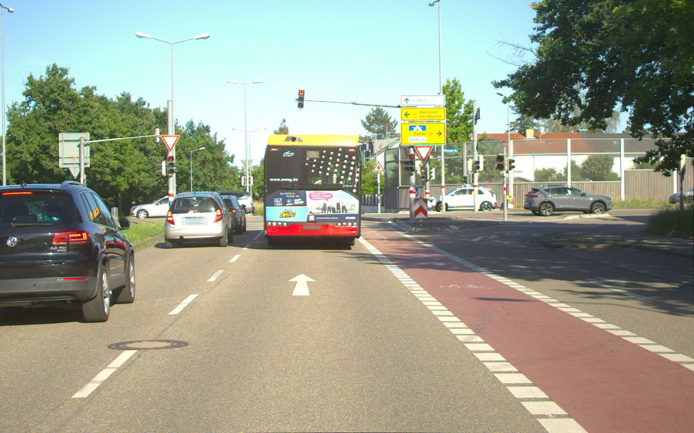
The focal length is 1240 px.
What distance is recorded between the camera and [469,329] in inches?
556

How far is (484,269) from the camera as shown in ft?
83.5

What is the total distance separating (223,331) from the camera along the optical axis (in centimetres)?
1360

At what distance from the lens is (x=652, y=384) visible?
1009cm

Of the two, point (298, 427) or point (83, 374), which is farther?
point (83, 374)

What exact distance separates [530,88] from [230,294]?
22.2m

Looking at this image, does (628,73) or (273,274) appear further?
(628,73)

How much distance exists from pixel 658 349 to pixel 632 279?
1081 centimetres

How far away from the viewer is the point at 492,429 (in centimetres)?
809

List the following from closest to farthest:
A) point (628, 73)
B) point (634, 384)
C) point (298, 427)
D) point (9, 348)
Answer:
point (298, 427) < point (634, 384) < point (9, 348) < point (628, 73)

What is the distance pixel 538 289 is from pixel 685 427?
39.6 feet

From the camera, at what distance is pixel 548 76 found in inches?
1505

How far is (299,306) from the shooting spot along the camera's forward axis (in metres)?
16.7

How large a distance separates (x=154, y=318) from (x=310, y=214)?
17.1 metres

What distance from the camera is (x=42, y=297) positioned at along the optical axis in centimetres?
1350

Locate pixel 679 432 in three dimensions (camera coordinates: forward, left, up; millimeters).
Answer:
(8102, -2190, -1433)

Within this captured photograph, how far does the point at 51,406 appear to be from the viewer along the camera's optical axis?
9.01 meters

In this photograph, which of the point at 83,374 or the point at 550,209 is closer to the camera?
the point at 83,374

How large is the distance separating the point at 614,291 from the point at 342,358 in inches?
387

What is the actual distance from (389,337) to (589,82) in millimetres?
24298

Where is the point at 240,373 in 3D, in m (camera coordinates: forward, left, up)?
(10.52, 0.89, -1.36)

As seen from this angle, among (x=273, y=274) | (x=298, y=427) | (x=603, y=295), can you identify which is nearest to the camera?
(x=298, y=427)

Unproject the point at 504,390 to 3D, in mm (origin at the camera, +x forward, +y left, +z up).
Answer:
(9759, -1254, -1402)
